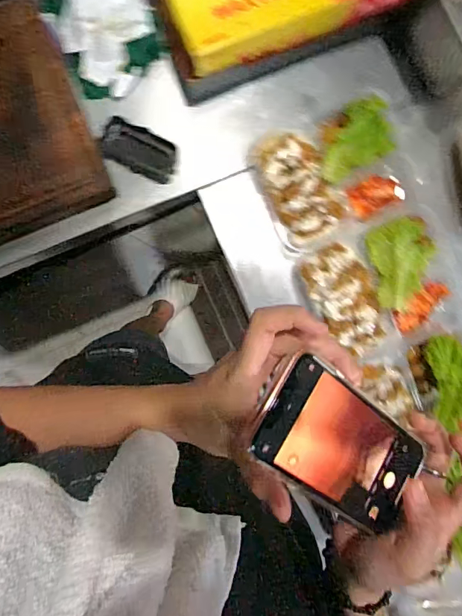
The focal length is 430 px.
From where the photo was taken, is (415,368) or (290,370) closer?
(290,370)

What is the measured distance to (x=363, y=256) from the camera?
60.8 cm

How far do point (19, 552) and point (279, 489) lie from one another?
5.44 inches

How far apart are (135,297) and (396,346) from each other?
926 mm

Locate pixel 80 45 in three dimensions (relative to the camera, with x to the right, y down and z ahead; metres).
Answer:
(-0.208, -0.362, 0.597)

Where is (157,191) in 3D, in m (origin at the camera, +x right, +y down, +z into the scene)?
(-0.107, -0.169, 0.629)

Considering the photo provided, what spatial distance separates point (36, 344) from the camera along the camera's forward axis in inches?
51.64

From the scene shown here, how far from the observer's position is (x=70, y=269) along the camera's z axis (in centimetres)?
130.2

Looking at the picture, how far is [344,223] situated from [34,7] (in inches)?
19.99

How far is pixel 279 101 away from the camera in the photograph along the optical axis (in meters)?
0.64

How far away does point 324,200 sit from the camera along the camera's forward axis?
600 mm

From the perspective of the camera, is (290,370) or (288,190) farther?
(288,190)

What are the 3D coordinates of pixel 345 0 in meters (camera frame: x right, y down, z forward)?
(0.140, -0.375, 0.529)

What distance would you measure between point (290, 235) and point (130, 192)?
9.41 inches

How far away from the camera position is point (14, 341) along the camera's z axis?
127.8cm

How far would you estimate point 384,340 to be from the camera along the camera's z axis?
2.023ft

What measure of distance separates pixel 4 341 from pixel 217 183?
0.94m

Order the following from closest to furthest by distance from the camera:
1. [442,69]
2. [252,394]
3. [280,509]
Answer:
[280,509] → [252,394] → [442,69]

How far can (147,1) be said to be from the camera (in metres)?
0.59

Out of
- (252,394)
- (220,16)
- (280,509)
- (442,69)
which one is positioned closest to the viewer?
(280,509)

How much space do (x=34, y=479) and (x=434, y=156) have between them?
66.1 cm

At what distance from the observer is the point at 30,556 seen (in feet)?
0.60

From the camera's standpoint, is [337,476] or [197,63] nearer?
[337,476]
